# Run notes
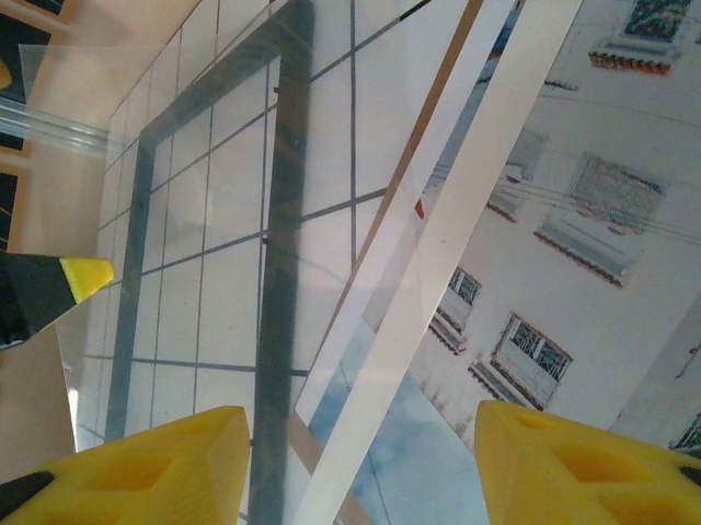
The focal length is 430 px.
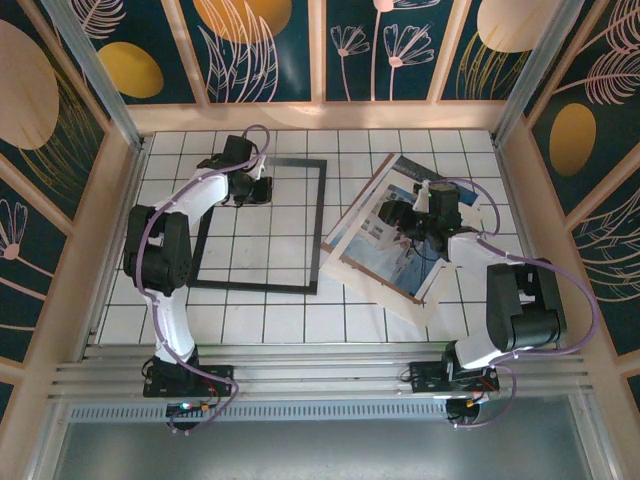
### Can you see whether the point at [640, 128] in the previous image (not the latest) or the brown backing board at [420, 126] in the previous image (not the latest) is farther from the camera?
the brown backing board at [420, 126] in the previous image (not the latest)

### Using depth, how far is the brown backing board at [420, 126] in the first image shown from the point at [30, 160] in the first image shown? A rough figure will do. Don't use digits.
seventy-six centimetres

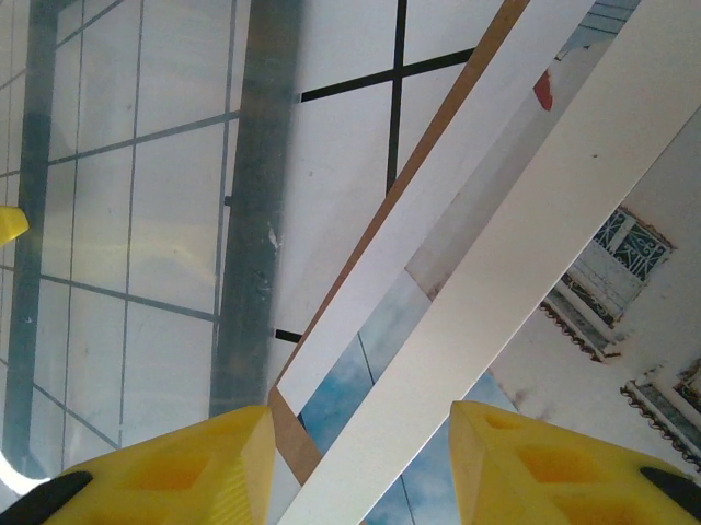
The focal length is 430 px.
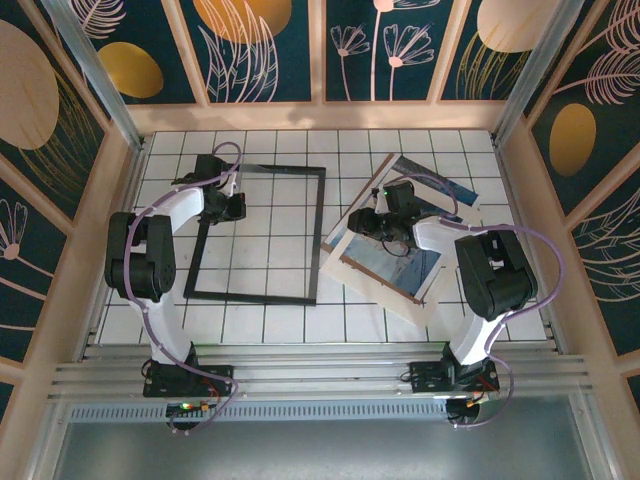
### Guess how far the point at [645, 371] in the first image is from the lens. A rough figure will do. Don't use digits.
fourteen centimetres

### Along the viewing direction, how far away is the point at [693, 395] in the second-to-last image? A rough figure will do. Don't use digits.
ten centimetres

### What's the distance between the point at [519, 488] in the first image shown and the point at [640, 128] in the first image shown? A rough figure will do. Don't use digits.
fourteen centimetres

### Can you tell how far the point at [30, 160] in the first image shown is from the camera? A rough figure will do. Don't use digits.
seventy-two centimetres

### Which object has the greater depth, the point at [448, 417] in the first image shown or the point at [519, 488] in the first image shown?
the point at [448, 417] in the first image shown

